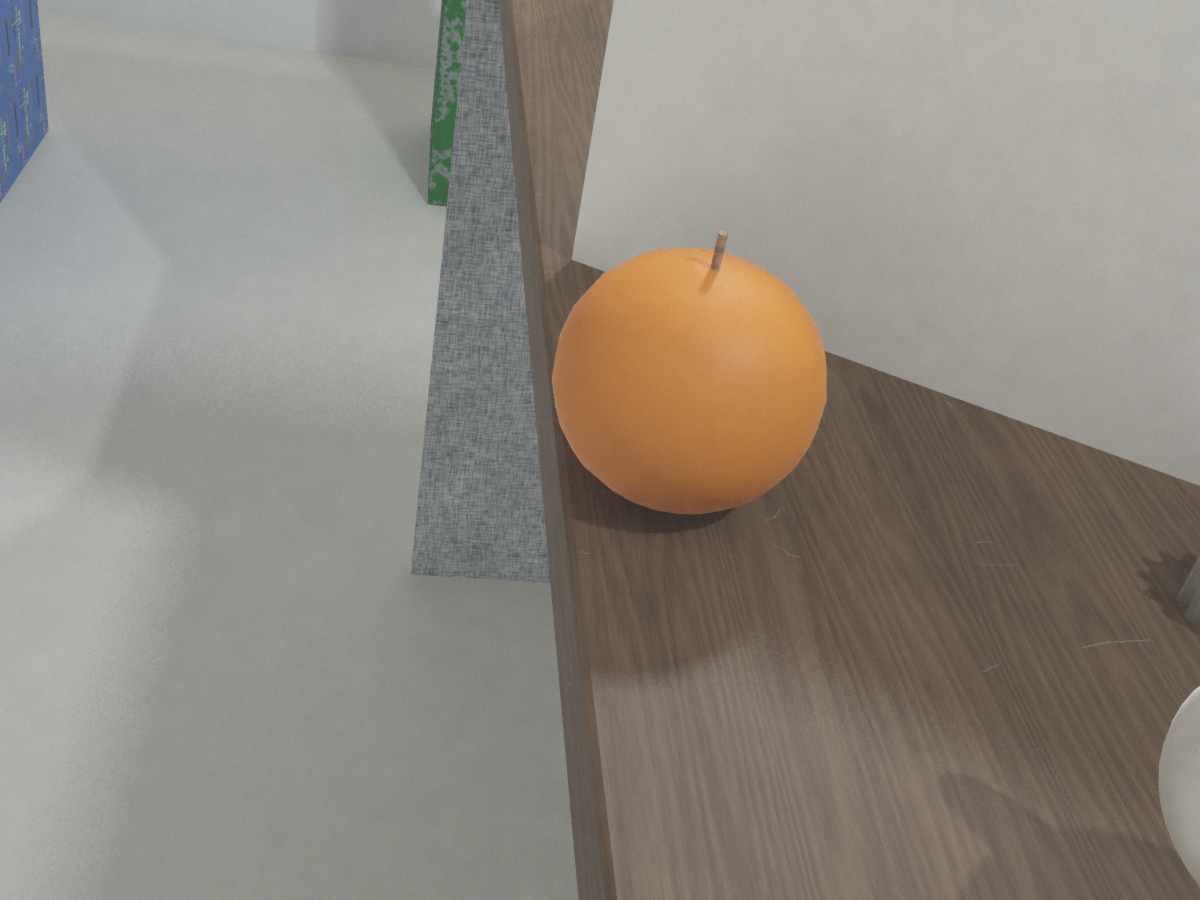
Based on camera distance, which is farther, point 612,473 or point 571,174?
point 571,174

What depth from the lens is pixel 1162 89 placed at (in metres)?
0.37

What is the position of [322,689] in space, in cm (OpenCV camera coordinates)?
(-26.7, 23.0, 124.5)

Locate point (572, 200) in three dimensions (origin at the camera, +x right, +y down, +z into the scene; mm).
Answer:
(-11, -101, 521)

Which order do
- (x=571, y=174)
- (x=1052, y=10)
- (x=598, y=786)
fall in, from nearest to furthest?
(x=598, y=786), (x=1052, y=10), (x=571, y=174)

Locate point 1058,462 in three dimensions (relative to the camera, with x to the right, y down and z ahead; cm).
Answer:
(14.7, 0.4, 41.6)

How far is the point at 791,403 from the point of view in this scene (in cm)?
32.7

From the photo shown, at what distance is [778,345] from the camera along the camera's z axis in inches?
12.79

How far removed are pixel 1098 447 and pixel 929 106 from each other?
4.95 inches

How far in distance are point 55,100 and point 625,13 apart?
2.12m

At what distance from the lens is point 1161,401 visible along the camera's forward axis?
1.347 ft

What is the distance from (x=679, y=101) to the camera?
431 mm

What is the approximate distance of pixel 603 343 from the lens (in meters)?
0.33

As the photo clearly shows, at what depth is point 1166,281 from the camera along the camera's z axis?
393mm

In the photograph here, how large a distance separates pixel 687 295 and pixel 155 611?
109.5 centimetres

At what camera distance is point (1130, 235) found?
1.282 ft

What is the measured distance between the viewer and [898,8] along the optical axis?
15.28 inches

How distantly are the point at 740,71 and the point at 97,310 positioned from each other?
1494mm

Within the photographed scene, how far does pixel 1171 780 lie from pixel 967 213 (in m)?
0.21

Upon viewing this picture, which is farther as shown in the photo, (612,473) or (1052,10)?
(1052,10)

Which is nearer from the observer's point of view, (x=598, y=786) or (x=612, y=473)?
(x=598, y=786)

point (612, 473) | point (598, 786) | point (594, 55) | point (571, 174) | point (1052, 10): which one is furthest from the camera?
point (594, 55)

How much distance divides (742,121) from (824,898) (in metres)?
0.26
